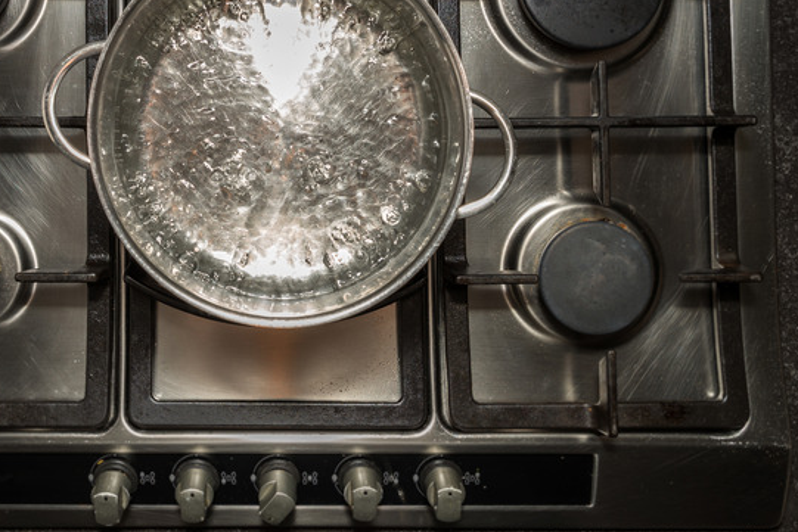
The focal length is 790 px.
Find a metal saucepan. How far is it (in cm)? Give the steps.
Position in the image: (278, 130)
Edge pixels: (70, 55), (494, 201)
Size in the image = √((494 − 70)² + (201 − 55)²) = 448 px
Physical size ≈ 28.2 cm
Depth = focal length × physical size ÷ size in the image = 790 × 28.2 ÷ 448 = 49.7 cm
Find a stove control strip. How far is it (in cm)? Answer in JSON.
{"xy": [273, 484], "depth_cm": 51.0}
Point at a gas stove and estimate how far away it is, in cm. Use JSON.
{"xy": [167, 395], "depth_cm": 53.2}
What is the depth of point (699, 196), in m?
0.53
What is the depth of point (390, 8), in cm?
49.4
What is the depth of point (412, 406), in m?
0.52
